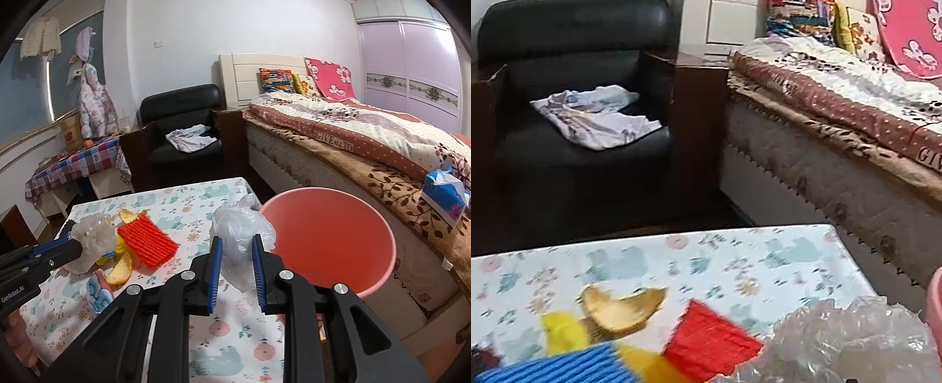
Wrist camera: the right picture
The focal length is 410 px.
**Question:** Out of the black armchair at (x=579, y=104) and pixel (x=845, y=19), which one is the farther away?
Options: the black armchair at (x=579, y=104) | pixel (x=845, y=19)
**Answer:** pixel (x=845, y=19)

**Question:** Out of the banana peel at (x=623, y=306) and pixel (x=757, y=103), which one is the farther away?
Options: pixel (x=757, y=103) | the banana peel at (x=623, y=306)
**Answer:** pixel (x=757, y=103)

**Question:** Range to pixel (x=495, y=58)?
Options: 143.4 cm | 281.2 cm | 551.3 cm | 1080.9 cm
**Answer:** 143.4 cm

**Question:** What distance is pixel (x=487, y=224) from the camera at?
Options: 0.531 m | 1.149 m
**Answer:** 1.149 m

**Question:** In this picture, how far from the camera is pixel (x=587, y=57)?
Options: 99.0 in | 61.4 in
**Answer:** 61.4 in

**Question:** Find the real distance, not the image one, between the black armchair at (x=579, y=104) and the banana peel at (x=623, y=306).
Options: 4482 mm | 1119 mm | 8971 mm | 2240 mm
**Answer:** 1119 mm

